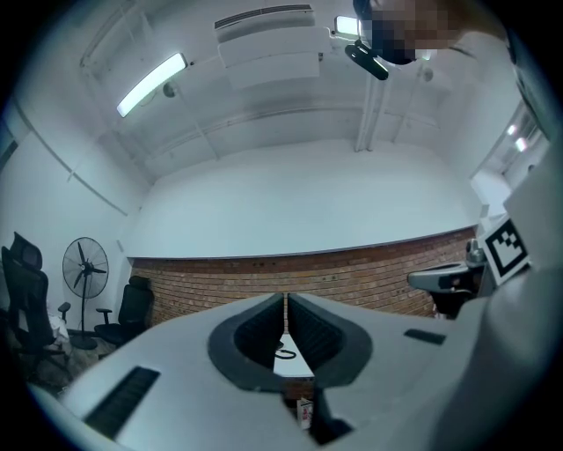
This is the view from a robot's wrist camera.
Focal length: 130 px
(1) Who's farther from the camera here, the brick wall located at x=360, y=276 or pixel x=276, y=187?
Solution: Pixel x=276, y=187.
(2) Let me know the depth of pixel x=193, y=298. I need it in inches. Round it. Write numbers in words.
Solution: Forty-five inches.
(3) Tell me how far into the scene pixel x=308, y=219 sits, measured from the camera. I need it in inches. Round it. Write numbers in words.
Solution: Forty-seven inches.
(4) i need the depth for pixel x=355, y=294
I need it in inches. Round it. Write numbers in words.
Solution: Thirty-eight inches.
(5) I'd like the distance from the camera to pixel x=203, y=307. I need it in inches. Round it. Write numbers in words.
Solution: Forty-three inches.
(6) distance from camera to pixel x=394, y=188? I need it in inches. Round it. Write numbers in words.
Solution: Forty-eight inches.
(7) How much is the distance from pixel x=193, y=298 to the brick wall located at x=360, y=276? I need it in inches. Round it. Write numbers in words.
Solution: Sixty-six inches.
